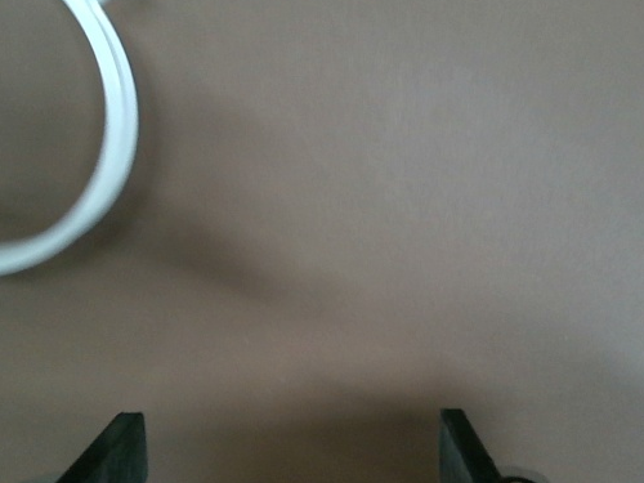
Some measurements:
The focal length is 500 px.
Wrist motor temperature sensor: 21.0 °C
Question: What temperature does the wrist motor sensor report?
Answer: It reports 21.0 °C.

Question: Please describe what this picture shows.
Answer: The picture shows a plain brownish-grey surface with soft shadows, part of a curved white object at the upper left, and two dark gripper fingertips at the bottom edge.

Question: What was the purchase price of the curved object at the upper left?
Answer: The price of that object cannot be determined from the photo.

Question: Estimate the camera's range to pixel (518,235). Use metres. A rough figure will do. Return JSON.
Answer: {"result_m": 0.28}

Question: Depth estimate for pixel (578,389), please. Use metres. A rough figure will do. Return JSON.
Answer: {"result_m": 0.32}

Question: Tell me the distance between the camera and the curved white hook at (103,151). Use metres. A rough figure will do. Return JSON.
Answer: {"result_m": 0.24}

